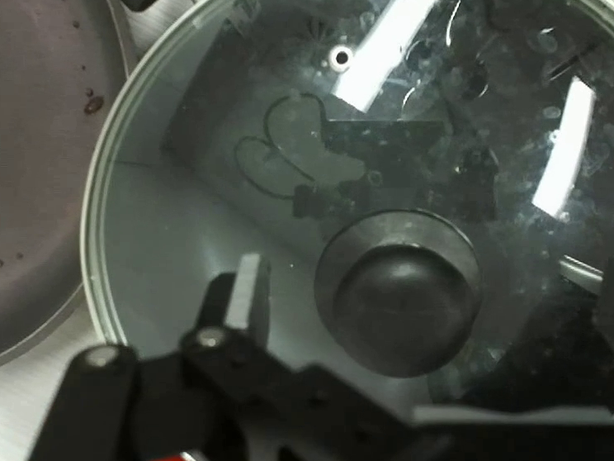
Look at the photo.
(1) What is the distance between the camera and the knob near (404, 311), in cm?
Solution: approx. 19.7 cm
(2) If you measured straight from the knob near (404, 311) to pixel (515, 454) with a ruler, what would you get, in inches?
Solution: approx. 4.2 in
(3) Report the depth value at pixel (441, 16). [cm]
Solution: approx. 20.7 cm
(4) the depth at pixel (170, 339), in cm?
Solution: approx. 24.9 cm
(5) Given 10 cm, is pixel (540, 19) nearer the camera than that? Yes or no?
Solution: no
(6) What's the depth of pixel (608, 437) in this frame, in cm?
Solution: approx. 9.4 cm
